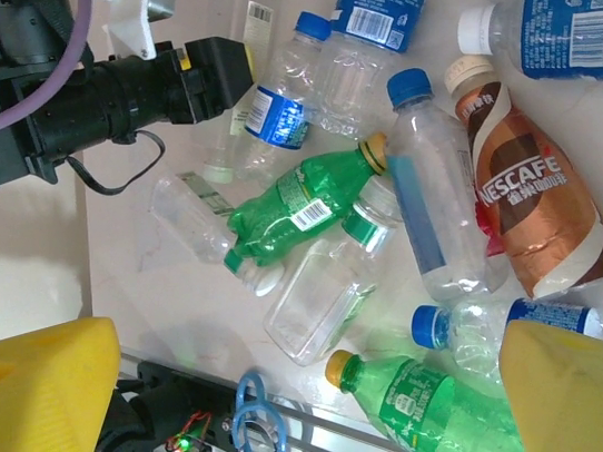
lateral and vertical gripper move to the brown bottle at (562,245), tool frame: right by 0.14 m, then down by 0.06 m
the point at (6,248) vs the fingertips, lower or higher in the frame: higher
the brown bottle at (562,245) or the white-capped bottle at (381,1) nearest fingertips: the brown bottle
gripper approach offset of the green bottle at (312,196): 0.24 m
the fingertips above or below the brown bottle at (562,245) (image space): below
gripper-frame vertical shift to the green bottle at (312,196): down by 0.09 m
